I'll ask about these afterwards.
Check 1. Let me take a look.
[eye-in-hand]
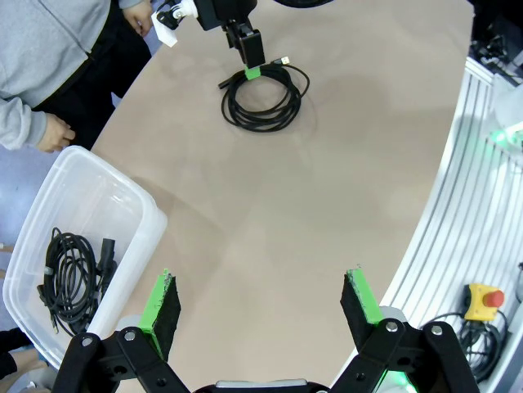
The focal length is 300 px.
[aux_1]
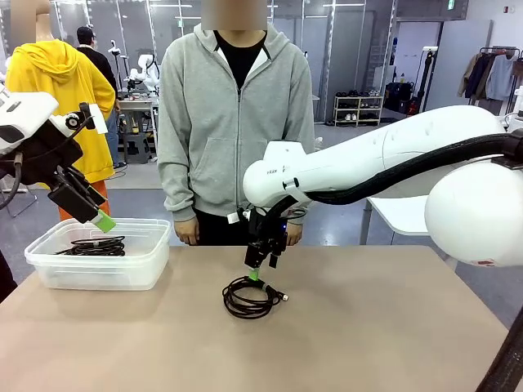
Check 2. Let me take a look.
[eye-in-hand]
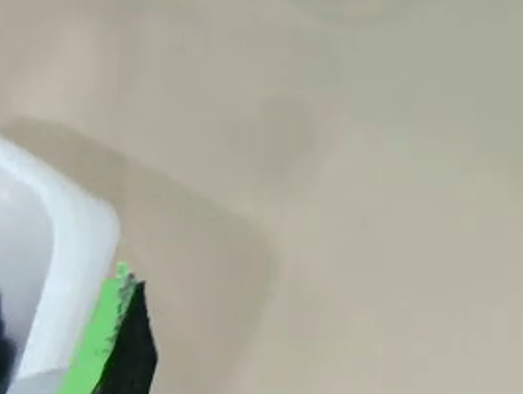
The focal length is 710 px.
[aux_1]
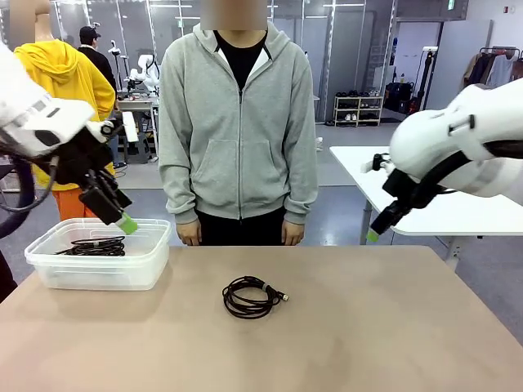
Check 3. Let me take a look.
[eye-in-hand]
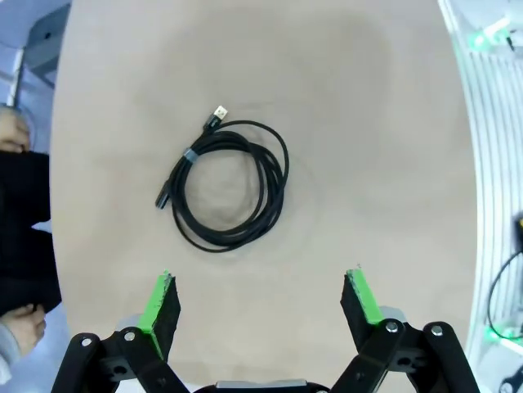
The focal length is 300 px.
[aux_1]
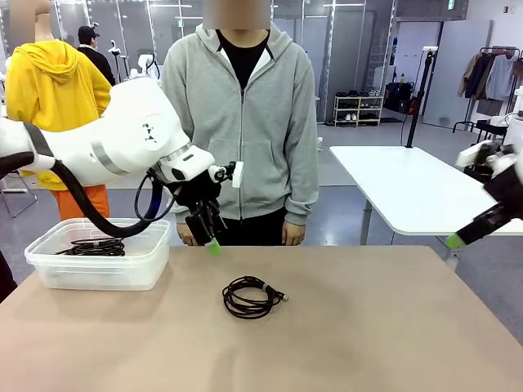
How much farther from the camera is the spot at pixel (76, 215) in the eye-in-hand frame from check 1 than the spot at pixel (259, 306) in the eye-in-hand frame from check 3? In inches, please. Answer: 5.2
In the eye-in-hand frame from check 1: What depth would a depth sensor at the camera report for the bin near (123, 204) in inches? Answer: 19.1
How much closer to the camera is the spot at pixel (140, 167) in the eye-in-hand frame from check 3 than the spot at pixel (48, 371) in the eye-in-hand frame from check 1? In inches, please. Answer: 37.2
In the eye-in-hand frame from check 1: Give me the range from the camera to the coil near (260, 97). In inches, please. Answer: 19.8
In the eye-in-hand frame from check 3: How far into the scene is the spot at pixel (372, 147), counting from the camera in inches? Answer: 13.2
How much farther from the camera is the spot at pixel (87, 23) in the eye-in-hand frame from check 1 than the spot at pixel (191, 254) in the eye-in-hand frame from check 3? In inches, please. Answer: 5.6
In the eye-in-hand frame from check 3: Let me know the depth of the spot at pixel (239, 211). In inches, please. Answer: 13.5
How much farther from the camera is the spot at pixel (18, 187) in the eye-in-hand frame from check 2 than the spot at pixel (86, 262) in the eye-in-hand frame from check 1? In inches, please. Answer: 2.9
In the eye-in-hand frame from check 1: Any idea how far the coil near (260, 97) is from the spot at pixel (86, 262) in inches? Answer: 16.2
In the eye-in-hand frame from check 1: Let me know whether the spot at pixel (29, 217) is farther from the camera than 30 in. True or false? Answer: False.
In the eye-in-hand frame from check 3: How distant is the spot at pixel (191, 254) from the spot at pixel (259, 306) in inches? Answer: 4.1
